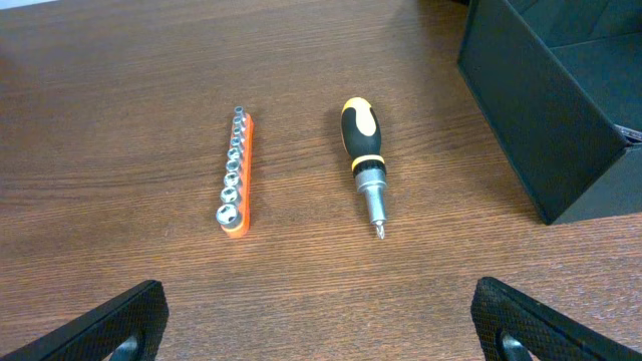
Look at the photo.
How far is the surface at (x=613, y=57) located from the surface at (x=570, y=47)?
a. 7cm b. 1cm c. 3cm d. 2cm
Answer: c
From this vantage point, how far off is the surface at (x=298, y=66)?
a. 20cm b. 35cm
Answer: b
Check whether the distance from the camera to the surface at (x=449, y=191) is below 12cm.
a. No b. Yes
Answer: a
The surface at (x=86, y=322) vs the surface at (x=585, y=78): is the first one farther from the camera?
a. No b. Yes
Answer: a
